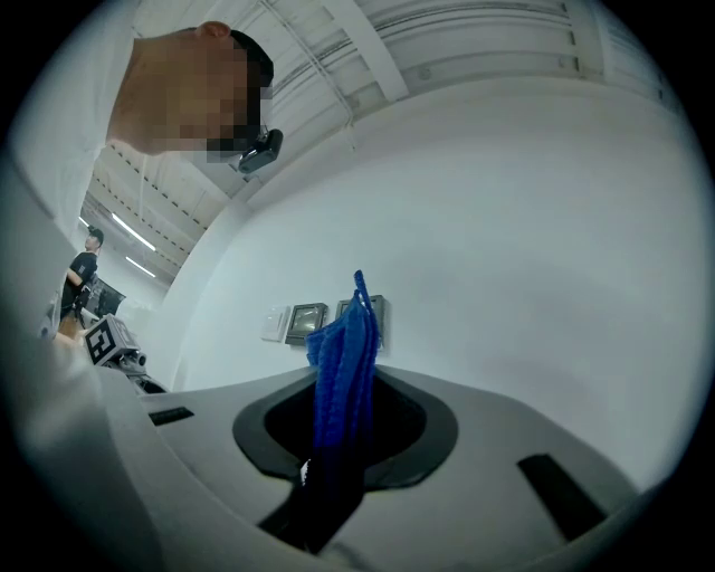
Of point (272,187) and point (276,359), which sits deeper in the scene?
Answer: point (272,187)
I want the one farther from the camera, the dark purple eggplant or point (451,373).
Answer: I can't spot any dark purple eggplant.
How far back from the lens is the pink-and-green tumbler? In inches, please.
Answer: I don't see any pink-and-green tumbler in this image.
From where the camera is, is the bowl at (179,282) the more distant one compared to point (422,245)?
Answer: The camera can't see the bowl from here.
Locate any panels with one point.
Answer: (304,323)
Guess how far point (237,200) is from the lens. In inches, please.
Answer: 50.7 inches
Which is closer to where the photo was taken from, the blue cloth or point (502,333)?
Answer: the blue cloth
